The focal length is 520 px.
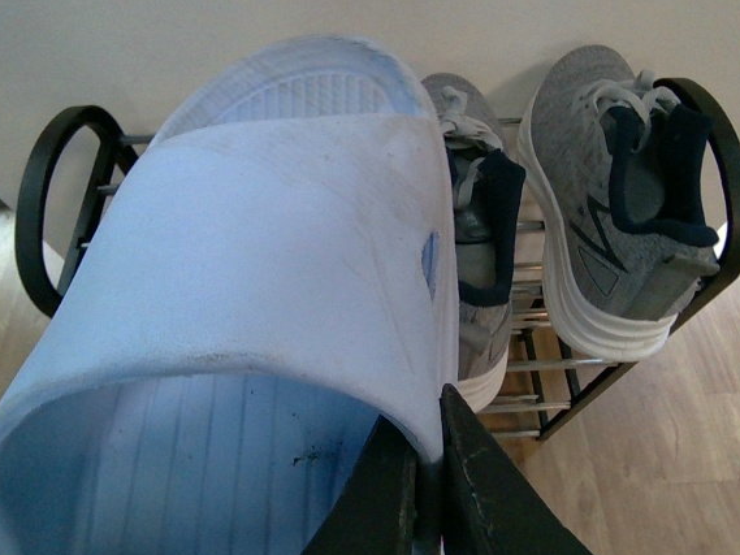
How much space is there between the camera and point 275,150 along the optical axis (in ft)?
0.320

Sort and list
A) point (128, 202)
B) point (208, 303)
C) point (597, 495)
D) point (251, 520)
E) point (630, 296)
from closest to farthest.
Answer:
point (208, 303) < point (128, 202) < point (251, 520) < point (630, 296) < point (597, 495)

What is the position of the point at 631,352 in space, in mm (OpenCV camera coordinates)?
(170, 49, 331)

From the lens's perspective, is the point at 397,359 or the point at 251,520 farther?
the point at 251,520

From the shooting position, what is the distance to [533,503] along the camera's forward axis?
66mm

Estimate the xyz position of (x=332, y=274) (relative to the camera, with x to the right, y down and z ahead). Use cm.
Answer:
(-0.6, 0.0, 8.1)

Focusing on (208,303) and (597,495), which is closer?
(208,303)

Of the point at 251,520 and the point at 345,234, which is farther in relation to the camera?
the point at 251,520

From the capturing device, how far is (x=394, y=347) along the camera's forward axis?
0.079 metres

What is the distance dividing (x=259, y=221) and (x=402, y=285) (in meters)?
0.026

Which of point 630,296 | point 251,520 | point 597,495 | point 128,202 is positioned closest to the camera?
point 128,202

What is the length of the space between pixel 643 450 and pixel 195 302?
86.1 cm

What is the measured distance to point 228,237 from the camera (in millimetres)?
82

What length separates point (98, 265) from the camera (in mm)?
87

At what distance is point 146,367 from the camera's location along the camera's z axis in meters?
0.069

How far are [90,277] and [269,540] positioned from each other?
0.251ft

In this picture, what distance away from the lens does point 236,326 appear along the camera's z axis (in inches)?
2.75

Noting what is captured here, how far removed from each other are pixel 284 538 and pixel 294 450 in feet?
0.068

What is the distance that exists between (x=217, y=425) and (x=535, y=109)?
31.1 cm

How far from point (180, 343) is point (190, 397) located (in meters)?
0.075

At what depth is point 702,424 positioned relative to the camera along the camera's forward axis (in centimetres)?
78.9

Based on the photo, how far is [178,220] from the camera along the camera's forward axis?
8.6 centimetres

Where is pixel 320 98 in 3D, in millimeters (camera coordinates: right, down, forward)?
(-14, -51, 148)
